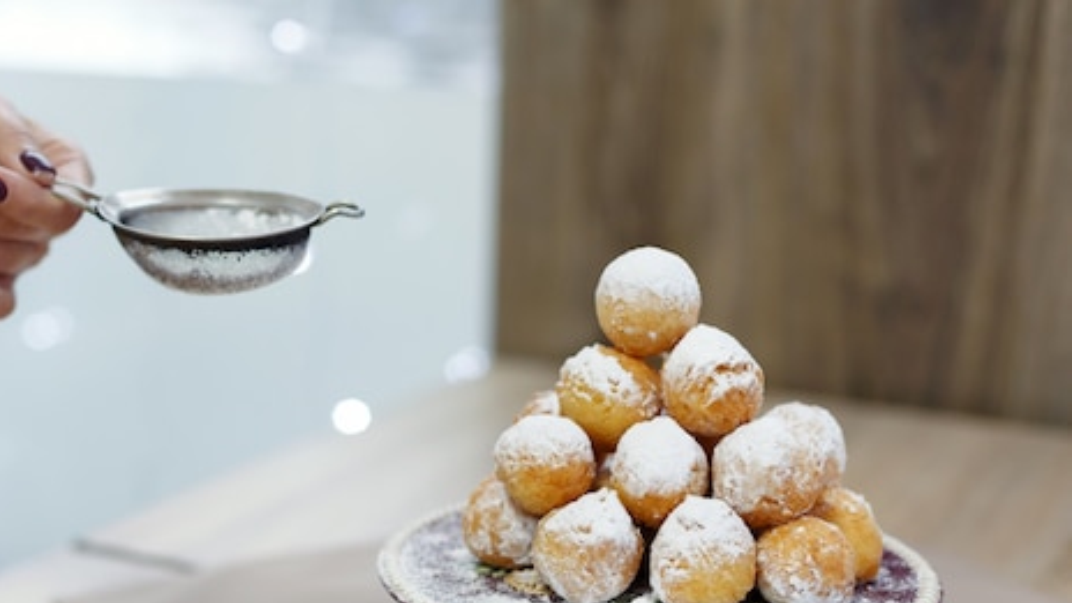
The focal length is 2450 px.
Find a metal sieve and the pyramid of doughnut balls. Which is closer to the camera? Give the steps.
Metal sieve: at (167, 220), depth: about 101.5 cm
Pyramid of doughnut balls: at (671, 470), depth: about 89.8 cm
Compare the depths: 89.8 < 101.5
Closer to the camera: pyramid of doughnut balls
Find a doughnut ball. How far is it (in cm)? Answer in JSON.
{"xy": [703, 557], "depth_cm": 88.5}
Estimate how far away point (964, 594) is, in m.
1.181
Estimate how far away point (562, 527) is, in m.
0.901
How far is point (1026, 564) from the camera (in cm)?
124.3
